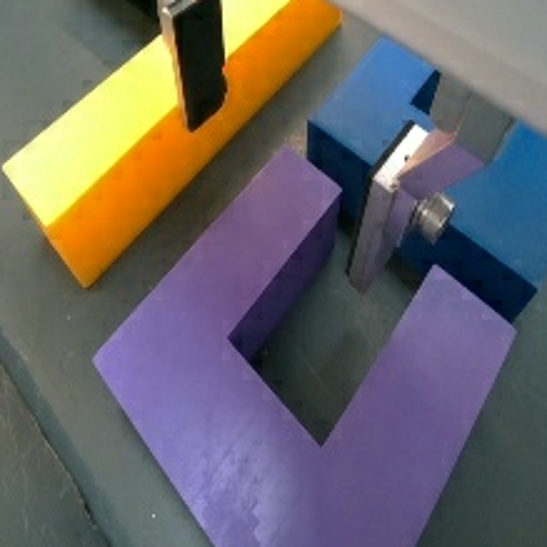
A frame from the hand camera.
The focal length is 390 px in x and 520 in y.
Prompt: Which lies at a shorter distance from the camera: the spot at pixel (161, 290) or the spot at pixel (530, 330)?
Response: the spot at pixel (161, 290)

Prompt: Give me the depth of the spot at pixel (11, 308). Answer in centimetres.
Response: 17.0 cm

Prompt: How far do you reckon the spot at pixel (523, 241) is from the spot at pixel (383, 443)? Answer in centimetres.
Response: 7.9 cm

